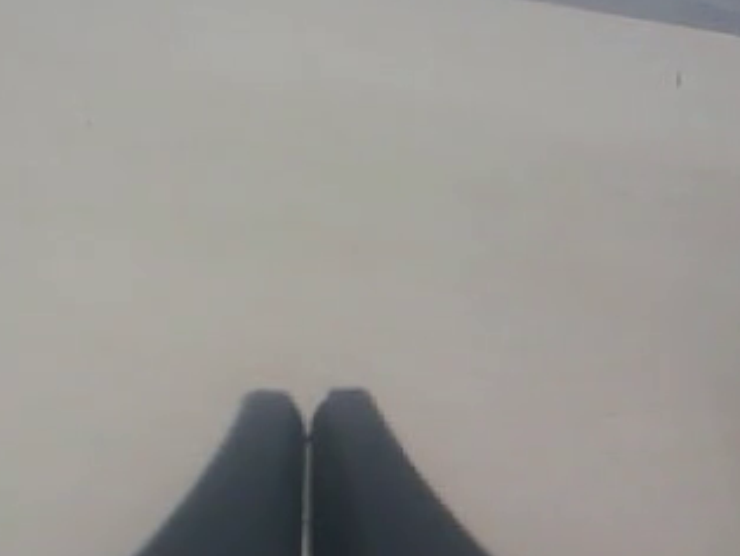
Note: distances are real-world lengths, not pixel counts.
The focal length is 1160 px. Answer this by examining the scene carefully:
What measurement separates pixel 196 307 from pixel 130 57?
0.189m

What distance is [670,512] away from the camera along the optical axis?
0.393 m

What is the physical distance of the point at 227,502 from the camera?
9.1cm

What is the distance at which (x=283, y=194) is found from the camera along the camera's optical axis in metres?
0.496

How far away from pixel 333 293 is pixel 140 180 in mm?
102

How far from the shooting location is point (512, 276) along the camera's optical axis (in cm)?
48.0

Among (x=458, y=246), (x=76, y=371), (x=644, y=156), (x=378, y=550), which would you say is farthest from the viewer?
(x=644, y=156)

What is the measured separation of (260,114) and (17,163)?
121 mm

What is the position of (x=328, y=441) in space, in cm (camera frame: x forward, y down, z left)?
(10.4, 1.4, 0.4)

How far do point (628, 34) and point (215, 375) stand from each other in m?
0.399

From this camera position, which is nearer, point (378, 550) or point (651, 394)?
point (378, 550)

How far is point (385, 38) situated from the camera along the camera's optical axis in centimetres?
62.9

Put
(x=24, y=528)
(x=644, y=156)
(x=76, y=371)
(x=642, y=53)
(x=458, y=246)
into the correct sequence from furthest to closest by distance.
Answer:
(x=642, y=53) > (x=644, y=156) > (x=458, y=246) > (x=76, y=371) > (x=24, y=528)

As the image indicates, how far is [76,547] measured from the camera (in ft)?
1.105

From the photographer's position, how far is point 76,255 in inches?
17.22

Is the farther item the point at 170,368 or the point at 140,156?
the point at 140,156

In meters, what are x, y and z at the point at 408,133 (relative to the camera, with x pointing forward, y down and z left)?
(0.556, -0.070, -0.019)

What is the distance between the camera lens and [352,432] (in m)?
0.107

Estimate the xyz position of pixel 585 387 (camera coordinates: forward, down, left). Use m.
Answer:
(0.434, 0.040, -0.079)

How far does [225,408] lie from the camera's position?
390 mm

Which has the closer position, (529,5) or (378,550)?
(378,550)

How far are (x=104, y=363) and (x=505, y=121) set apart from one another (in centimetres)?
26.7

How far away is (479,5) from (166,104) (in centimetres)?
23.5
